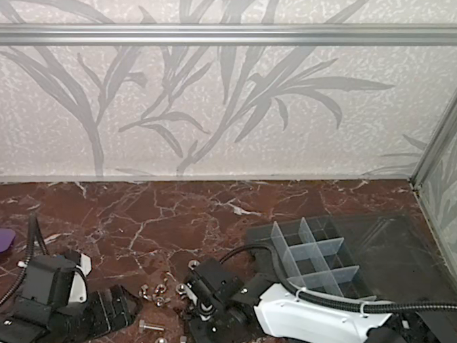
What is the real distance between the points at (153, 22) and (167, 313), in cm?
57.5
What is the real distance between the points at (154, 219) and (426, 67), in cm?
67.0
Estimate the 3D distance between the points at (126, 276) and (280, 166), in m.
0.50
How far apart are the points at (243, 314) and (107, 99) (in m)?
0.63
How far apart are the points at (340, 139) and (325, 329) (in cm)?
73.9
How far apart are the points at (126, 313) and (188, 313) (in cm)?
26.3
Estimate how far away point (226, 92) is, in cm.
110.4
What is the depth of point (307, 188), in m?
1.23
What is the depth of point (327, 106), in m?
1.13
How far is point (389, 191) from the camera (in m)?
1.23
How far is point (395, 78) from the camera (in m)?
1.08
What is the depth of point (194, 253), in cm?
110.6
